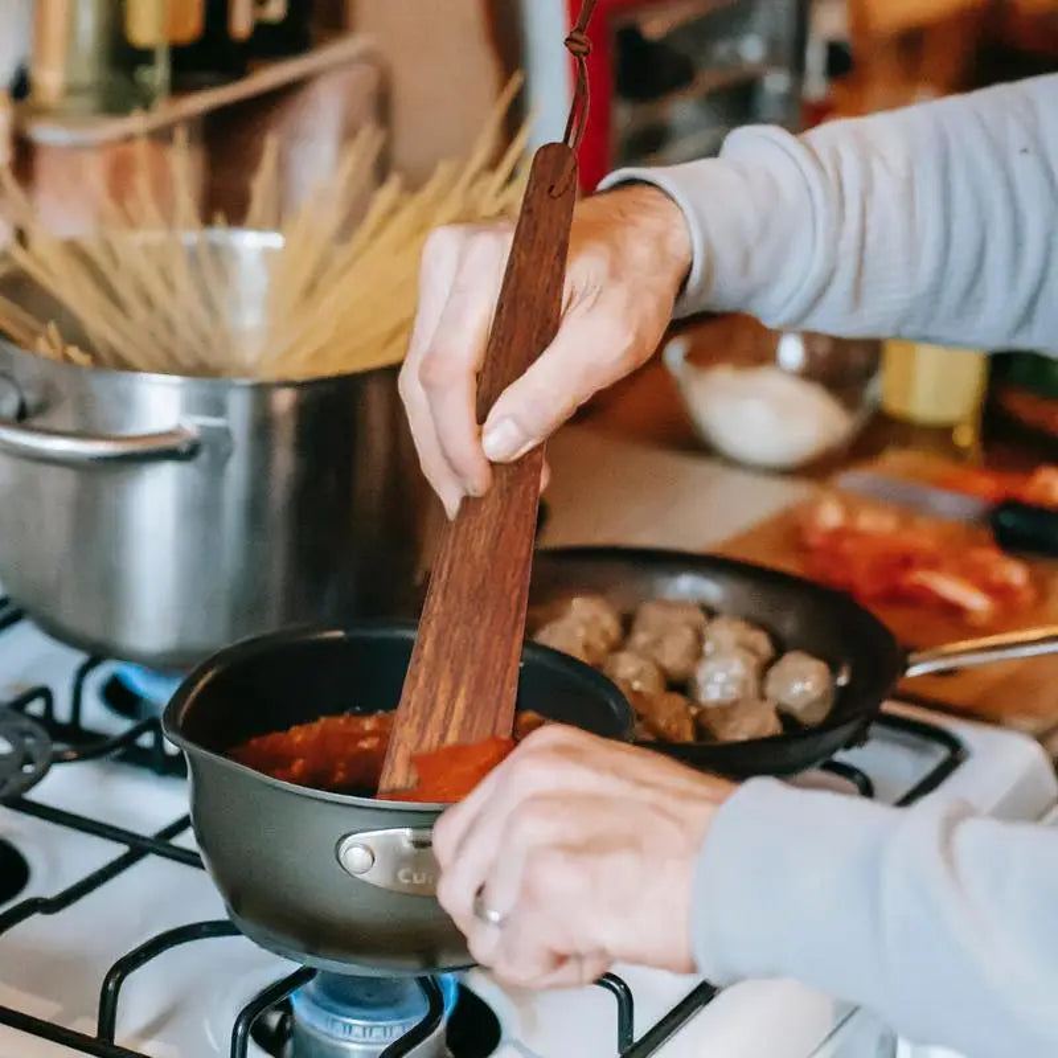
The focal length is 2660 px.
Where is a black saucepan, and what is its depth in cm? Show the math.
Location: (333, 837)
Endpoints: (222, 893), (540, 647)
Size in pixels = √((540 - 222)² + (893 - 647)²) = 402 px
True size ≈ 14.6 cm
Depth = focal length · true size / size in pixels = 2660 · 14.6 / 402 = 96.6 cm
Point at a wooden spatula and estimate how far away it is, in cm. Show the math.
Location: (491, 524)
Endpoints: (406, 788), (560, 143)
Size in pixels = √((560 - 406)² + (788 - 143)²) = 663 px
True size ≈ 25.0 cm
Depth = focal length · true size / size in pixels = 2660 · 25.0 / 663 = 100.3 cm
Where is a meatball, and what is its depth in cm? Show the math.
Location: (583, 630)
Endpoints: (533, 638), (619, 623)
Size in pixels = √((619 - 533)² + (638 - 623)²) = 87 px
True size ≈ 4.1 cm
Depth = focal length · true size / size in pixels = 2660 · 4.1 / 87 = 125.4 cm
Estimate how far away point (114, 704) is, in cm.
123.3
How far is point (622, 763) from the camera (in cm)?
90.9
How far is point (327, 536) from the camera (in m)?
1.15
